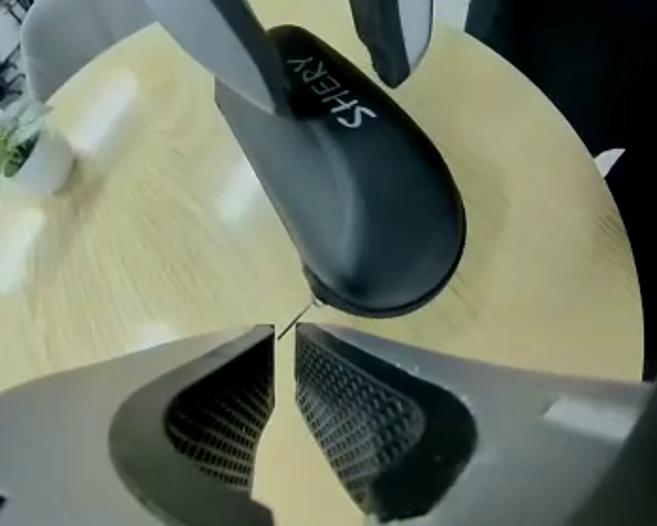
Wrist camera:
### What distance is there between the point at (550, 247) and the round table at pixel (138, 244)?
25.1 centimetres

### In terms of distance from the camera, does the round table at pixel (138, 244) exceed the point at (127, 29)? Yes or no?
no

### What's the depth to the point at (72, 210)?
18.1 centimetres

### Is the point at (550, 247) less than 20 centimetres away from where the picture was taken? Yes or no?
yes

